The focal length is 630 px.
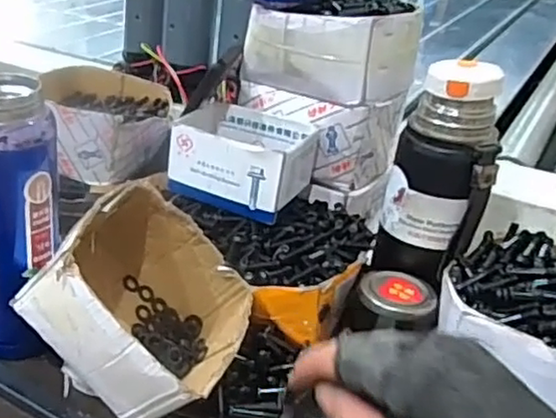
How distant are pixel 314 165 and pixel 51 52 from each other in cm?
67.0

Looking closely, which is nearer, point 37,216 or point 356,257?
point 37,216

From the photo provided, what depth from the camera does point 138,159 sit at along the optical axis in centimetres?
66.8

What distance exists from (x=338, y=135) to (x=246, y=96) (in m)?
0.103

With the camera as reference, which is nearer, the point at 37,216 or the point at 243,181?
the point at 37,216

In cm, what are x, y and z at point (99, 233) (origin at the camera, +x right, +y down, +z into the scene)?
(-15.6, 2.2, 53.2)

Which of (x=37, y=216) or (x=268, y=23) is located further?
(x=268, y=23)

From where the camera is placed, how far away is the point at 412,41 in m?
0.645

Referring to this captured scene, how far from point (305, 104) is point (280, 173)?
10.3 cm

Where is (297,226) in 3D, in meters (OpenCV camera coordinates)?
(0.013, 0.015, 0.585)

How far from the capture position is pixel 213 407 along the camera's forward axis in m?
0.477

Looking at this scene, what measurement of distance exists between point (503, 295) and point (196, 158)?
0.881 feet

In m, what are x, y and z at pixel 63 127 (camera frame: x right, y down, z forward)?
(-0.221, -0.085, 0.624)

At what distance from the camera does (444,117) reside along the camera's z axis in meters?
0.559

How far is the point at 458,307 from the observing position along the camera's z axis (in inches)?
20.50

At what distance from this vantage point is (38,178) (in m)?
0.442

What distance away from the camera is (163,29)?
881mm

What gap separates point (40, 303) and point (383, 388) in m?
0.234

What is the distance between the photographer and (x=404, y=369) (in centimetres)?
31.6

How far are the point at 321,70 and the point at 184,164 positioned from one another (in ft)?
0.498

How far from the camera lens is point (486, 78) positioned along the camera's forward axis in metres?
0.532
